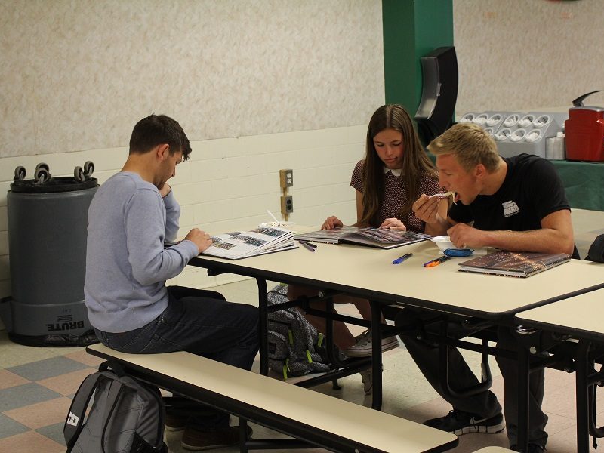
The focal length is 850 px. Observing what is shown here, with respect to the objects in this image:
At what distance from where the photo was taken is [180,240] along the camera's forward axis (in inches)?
151

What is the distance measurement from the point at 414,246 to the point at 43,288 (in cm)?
248

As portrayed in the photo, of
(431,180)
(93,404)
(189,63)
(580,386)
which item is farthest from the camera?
(189,63)

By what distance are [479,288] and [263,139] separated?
12.8 feet

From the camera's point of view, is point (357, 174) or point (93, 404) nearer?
point (93, 404)

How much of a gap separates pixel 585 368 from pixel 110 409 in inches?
61.8

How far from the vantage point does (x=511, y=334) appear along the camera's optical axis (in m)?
2.71

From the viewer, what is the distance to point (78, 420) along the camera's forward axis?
3002 millimetres

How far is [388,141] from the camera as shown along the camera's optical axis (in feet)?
12.3

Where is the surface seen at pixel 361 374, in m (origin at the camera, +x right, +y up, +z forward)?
(0.27, -0.68, 3.94)

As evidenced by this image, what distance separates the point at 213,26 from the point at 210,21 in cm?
4

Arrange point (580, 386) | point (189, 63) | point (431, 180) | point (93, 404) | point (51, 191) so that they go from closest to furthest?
point (580, 386) < point (93, 404) < point (431, 180) < point (51, 191) < point (189, 63)

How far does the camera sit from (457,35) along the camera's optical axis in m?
7.80

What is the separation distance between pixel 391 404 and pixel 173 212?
4.22 feet

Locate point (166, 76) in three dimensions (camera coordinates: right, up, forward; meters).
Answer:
(-0.93, 1.02, 5.83)

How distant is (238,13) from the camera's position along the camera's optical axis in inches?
242

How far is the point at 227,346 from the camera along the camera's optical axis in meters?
3.31

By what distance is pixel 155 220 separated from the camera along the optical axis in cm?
297

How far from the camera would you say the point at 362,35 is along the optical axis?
6.94 metres

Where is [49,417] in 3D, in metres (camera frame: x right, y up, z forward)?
(-1.13, -0.86, 3.83)

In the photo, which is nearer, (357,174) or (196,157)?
(357,174)

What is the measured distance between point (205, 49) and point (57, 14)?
3.61 feet

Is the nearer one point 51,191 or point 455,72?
point 51,191
